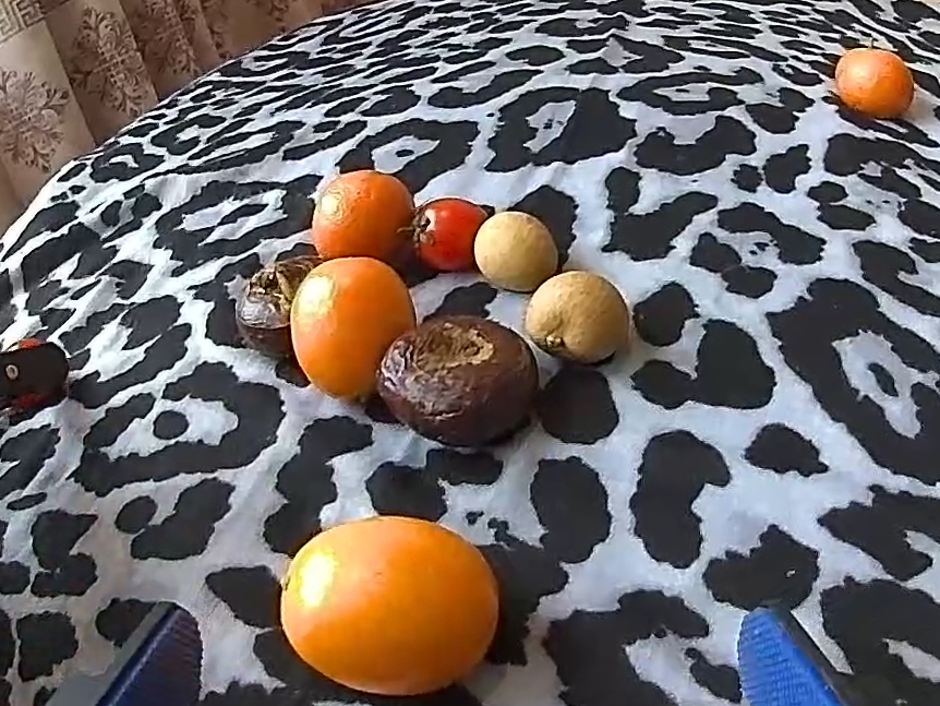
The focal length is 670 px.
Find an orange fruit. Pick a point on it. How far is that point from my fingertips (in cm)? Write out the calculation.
Where the fingertips would meet: at (468, 607), depth ≈ 12.9 cm
Orange fruit: at (389, 605), depth ≈ 12.1 cm
Forward = object depth − fingertip depth = 12.1 − 12.9 = -0.8 cm
Right of the fingertips ≈ -1.5 cm
Down from the fingertips ≈ -0.3 cm
Straight-line distance = √(forward² + right² + down²) = √((-0.8)² + (-1.5)² + (-0.3)²) = 1.7 cm
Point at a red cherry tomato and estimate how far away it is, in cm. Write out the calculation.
Location: (444, 230)
Edge pixels: (437, 271), (454, 197)
Size in the image = √((454 − 437)² + (271 − 197)²) = 76 px
True size ≈ 2.7 cm
Distance = focal length × true size / size in the image = 670 × 2.7 / 76 = 23.8 cm
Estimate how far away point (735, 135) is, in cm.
25.6
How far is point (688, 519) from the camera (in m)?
0.152
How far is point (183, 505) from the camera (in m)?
0.187
